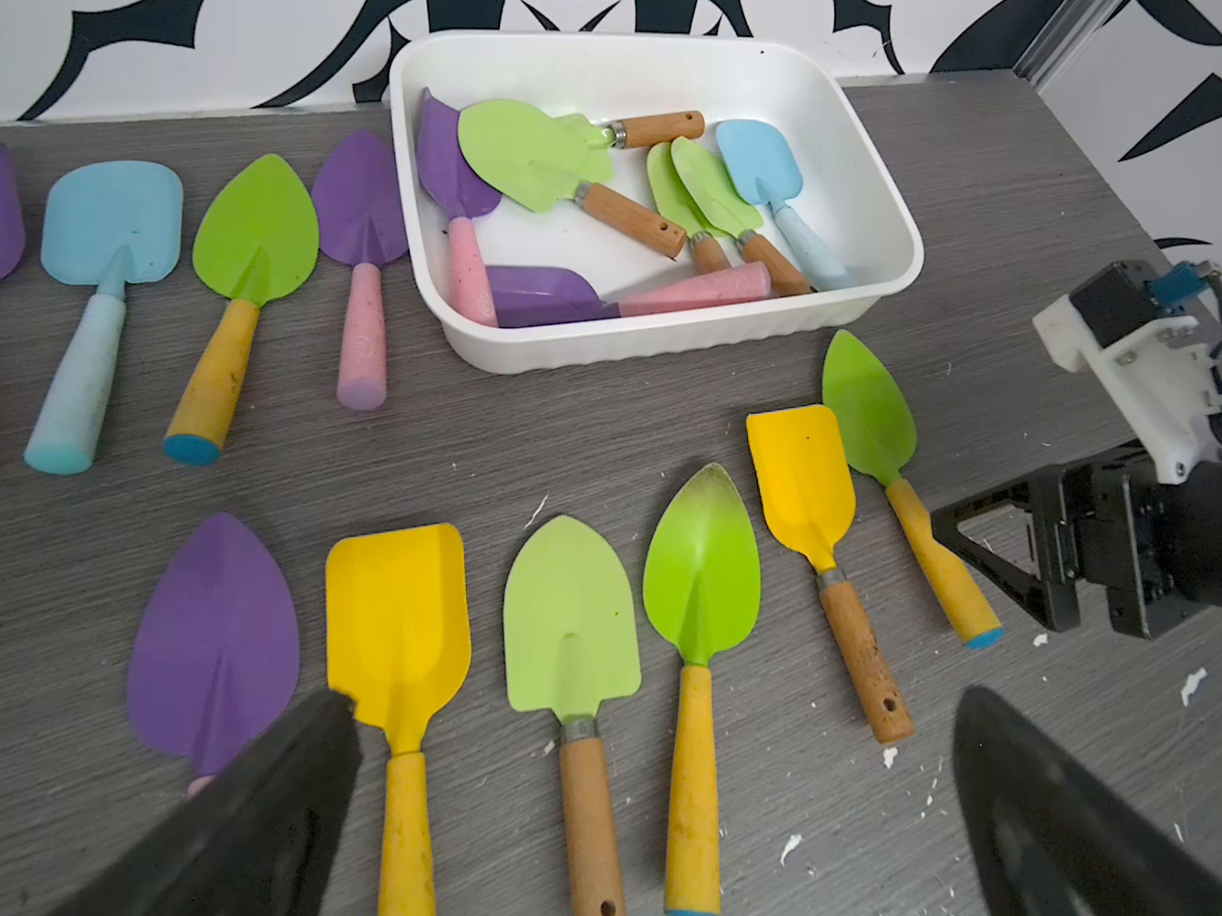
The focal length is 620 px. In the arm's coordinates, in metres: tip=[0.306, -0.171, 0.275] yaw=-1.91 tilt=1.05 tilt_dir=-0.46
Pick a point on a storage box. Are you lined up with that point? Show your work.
Storage box: pixel (656, 340)
Going straight down, the gripper lands at: (533, 778)
Error right in the picture: about 0.054 m
Error up in the picture: about 0.223 m
Picture right, in the arm's axes = (cos(yaw), sin(yaw)) = (cos(-1.91), sin(-1.91)) = (-0.333, -0.943)
Picture up, in the arm's axes = (-sin(yaw), cos(yaw)) = (0.943, -0.333)
Move = error right * picture right + error up * picture up = 0.054 * (-0.333, -0.943) + 0.223 * (0.943, -0.333) = (0.192, -0.125) m
New position = tip + move = (0.306, -0.171) + (0.192, -0.125) = (0.498, -0.296) m
Distance to move = sqrt(0.192^2 + (-0.125)^2) = 0.229 m
Lined up (within 0.02 m)? 0.229 >= 0.02, so no
